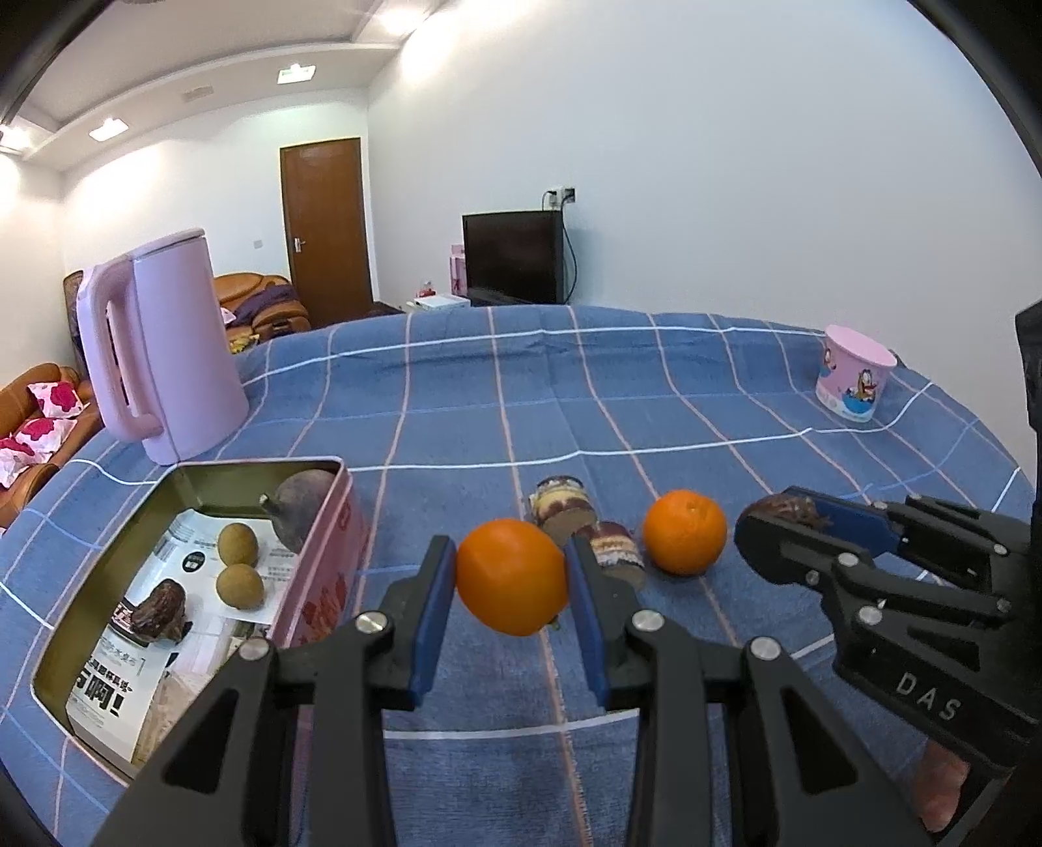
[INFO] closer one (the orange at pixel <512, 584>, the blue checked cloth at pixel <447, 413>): orange
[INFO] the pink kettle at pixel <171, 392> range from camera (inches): 11
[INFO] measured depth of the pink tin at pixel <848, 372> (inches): 12
